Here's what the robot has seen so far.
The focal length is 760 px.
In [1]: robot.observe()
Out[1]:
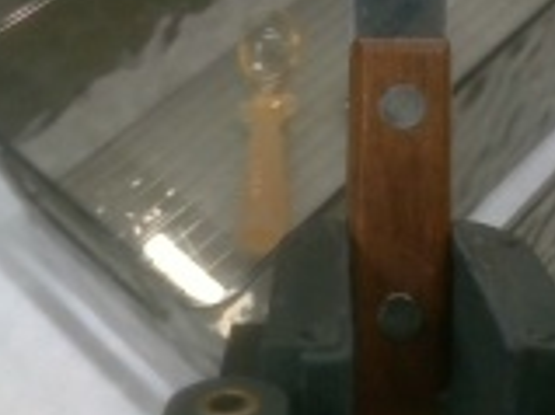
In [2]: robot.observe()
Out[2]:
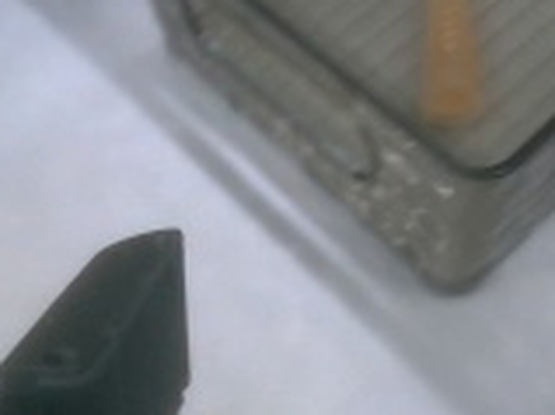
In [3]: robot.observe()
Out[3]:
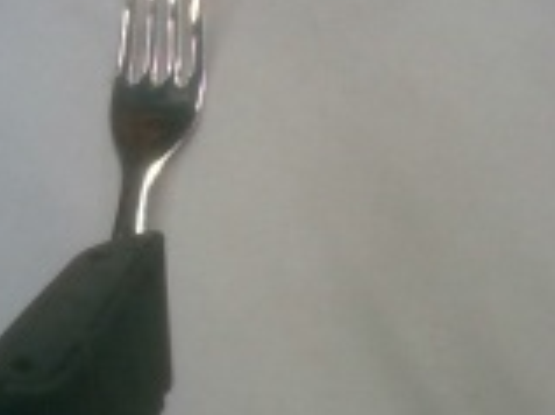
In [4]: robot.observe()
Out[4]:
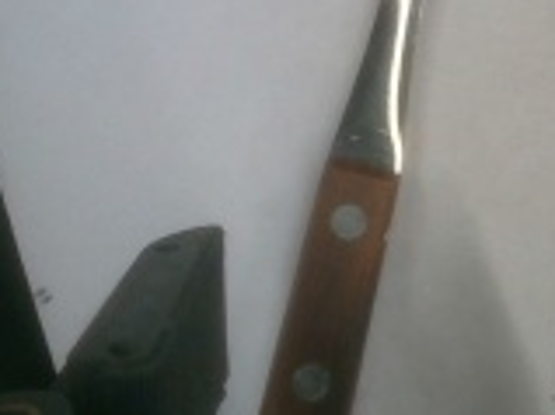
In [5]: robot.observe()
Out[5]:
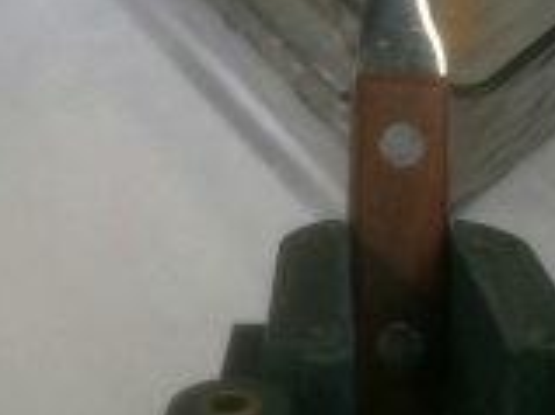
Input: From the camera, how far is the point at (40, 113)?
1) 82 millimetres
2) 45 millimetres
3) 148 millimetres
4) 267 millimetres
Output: 4
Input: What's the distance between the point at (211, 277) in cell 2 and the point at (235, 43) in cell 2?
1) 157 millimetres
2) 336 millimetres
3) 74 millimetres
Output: 3
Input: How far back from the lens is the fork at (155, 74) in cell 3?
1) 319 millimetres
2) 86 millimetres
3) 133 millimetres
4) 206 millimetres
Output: 4
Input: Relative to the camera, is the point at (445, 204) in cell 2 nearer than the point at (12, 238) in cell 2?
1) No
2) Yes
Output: 2
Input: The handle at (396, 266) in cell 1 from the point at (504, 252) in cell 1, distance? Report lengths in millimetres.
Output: 12 millimetres.
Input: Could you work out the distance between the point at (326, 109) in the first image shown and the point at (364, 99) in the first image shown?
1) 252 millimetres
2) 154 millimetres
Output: 1
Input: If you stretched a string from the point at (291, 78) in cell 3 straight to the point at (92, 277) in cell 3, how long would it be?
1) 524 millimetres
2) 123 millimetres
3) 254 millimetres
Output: 2
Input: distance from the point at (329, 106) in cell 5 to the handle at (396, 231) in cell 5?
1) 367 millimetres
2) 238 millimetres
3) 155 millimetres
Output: 3
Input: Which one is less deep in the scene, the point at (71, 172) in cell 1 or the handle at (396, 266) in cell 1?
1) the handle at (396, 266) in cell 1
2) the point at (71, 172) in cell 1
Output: 1
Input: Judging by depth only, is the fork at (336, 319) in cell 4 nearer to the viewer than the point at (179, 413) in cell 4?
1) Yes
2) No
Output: 2
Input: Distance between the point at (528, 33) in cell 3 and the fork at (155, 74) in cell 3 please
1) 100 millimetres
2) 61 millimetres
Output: 1
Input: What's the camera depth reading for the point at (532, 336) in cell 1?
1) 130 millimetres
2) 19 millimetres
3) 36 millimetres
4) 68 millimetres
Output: 4
